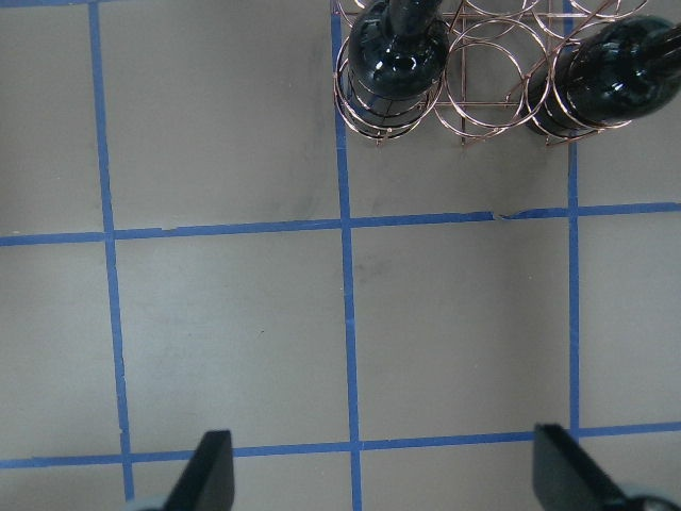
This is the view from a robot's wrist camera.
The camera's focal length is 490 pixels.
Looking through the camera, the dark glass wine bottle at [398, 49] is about 32 centimetres away.
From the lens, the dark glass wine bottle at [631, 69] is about 33 centimetres away.
